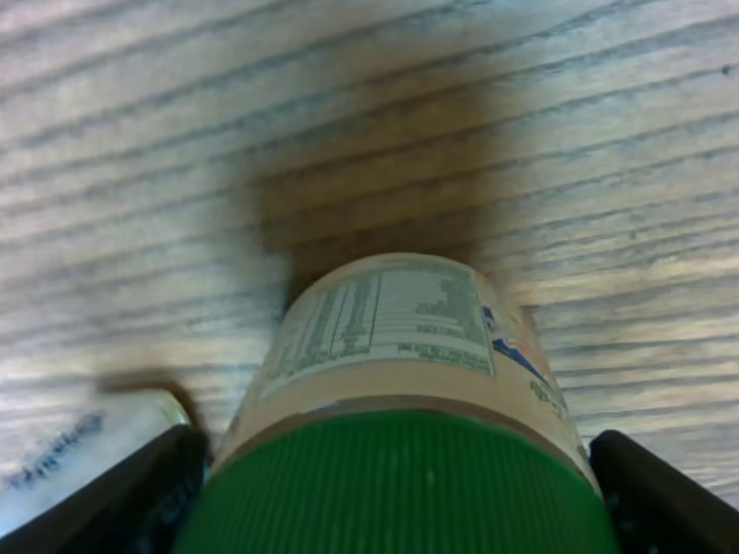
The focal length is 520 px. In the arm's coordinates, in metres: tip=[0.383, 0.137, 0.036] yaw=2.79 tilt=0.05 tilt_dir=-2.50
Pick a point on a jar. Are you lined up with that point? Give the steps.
Jar: pixel (383, 339)
Where the gripper would land: (407, 338)
Gap right in the picture ≈ -0.004 m
Gap up in the picture ≈ 0.026 m
Picture right, in the arm's axes = (cos(yaw), sin(yaw)) = (cos(2.79), sin(2.79)) = (-0.939, 0.344)
Picture up, in the arm's axes = (-sin(yaw), cos(yaw)) = (-0.344, -0.939)
Move = gap right × picture right + gap up × picture up = -0.004 × (-0.939, 0.344) + 0.026 × (-0.344, -0.939) = (-0.005, -0.026) m
Target = tip + move = (0.383, 0.137) + (-0.005, -0.026) = (0.378, 0.111) m
Length of the move = √((-0.005)² + (-0.026)²) = 0.026 m
Lined up (within 0.02 m)? 0.026 ≥ 0.02, so no
